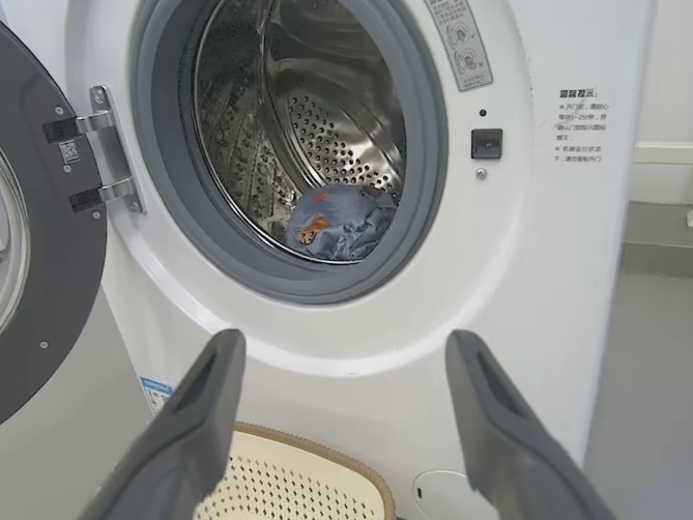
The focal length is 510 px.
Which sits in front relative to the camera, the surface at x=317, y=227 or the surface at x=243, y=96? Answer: the surface at x=317, y=227
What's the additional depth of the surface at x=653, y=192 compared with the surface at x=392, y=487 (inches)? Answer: 20.6 inches
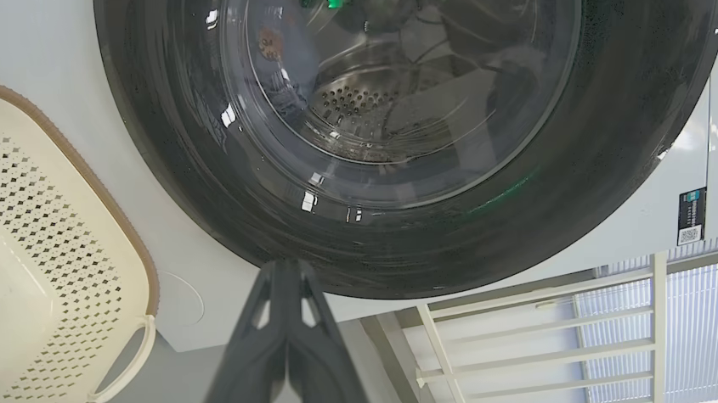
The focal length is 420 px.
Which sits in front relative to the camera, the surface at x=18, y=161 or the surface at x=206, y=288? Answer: the surface at x=18, y=161
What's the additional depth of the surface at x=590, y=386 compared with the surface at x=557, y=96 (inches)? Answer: 46.4 inches
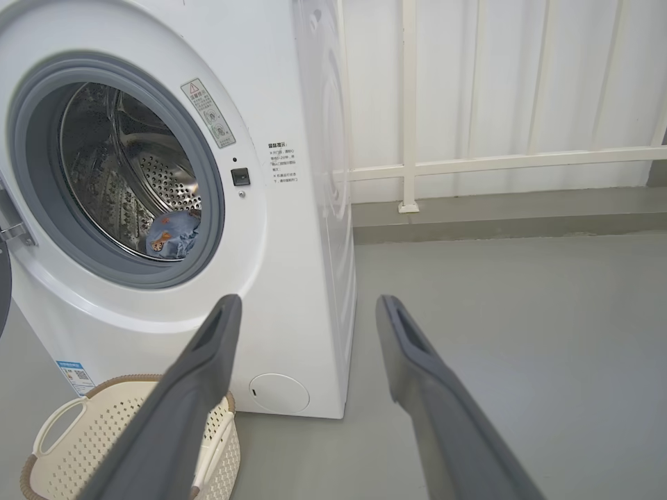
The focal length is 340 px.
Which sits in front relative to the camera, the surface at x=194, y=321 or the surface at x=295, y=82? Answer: the surface at x=295, y=82
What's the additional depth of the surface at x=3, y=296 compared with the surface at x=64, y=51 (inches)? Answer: 4.0 inches
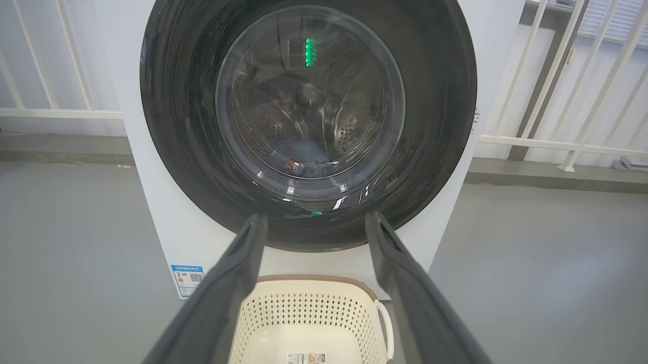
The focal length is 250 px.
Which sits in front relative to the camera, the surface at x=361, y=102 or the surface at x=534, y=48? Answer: the surface at x=361, y=102
